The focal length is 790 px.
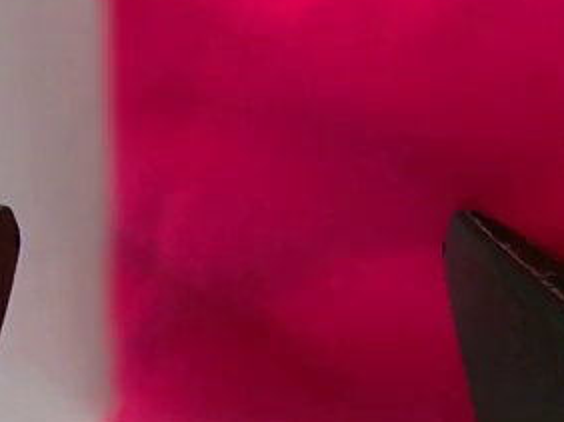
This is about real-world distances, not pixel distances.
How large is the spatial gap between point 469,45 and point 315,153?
0.128ft

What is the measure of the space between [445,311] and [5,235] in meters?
0.09

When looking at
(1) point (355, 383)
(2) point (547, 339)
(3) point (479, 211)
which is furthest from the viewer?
(1) point (355, 383)

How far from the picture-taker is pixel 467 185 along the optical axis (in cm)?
15.5

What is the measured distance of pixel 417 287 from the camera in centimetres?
16.4

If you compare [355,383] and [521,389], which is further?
[355,383]

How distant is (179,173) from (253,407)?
0.06 meters

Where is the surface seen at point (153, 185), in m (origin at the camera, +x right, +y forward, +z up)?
(-0.030, 0.185, 0.006)

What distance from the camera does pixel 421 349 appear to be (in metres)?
0.17

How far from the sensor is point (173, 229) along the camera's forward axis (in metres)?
0.18

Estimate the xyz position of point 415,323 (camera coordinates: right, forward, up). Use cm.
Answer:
(2.7, 16.6, -2.3)

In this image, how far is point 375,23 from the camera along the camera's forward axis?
0.494 ft

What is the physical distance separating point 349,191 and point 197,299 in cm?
4.6

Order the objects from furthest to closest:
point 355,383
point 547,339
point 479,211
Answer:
point 355,383, point 479,211, point 547,339

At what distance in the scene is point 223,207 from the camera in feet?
0.58

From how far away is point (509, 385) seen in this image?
11.7 centimetres

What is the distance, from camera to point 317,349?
0.577 ft

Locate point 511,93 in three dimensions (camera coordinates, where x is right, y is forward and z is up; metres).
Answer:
(0.043, 0.146, 0.022)

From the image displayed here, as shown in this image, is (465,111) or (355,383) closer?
(465,111)

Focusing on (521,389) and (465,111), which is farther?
(465,111)

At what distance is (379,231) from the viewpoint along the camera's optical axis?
164 millimetres
